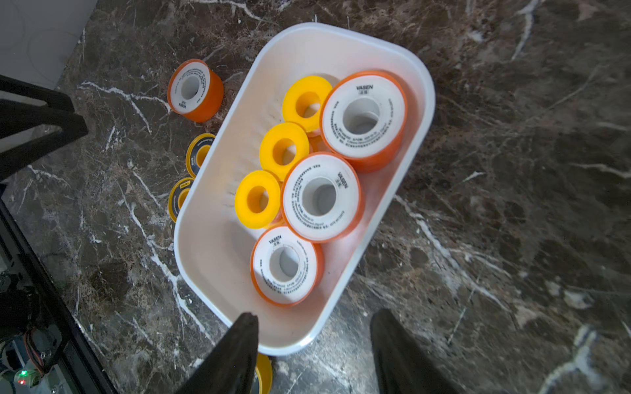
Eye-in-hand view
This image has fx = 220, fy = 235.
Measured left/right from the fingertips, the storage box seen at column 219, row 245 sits 107 millimeters to the left.
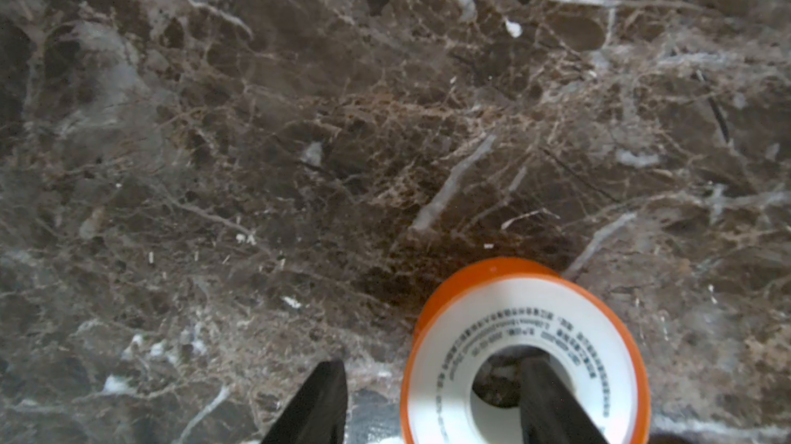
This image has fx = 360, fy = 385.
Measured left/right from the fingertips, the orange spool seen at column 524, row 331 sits 27 millimeters to the right.
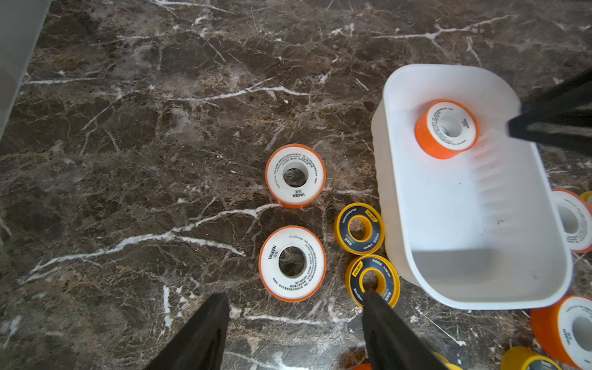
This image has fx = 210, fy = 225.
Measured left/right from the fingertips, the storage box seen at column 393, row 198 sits 100 millimeters to the right.
